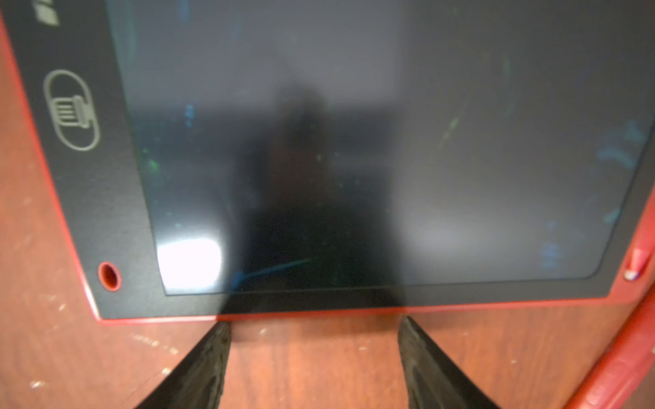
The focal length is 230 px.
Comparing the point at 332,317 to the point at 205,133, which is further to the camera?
the point at 332,317

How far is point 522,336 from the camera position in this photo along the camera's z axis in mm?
108

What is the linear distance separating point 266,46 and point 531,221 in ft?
0.357

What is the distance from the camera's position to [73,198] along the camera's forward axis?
0.243 ft

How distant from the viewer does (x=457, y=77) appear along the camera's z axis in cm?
7.1

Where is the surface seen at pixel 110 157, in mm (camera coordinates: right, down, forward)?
(-65, -13, 71)

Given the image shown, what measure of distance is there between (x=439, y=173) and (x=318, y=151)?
1.67 inches

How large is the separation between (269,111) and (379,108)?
0.034 metres

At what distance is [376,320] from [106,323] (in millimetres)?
108

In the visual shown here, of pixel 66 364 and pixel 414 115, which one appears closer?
pixel 414 115

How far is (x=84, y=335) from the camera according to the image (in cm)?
9.1

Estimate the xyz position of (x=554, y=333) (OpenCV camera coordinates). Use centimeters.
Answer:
(11.2, 5.8, 10.8)

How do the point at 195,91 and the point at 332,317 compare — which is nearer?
the point at 195,91

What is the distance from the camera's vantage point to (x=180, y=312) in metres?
0.087

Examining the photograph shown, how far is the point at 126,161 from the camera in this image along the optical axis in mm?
72

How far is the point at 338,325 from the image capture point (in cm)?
9.8

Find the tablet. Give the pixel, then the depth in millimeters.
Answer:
(353,140), 74 millimeters

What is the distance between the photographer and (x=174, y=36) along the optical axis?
0.064 m
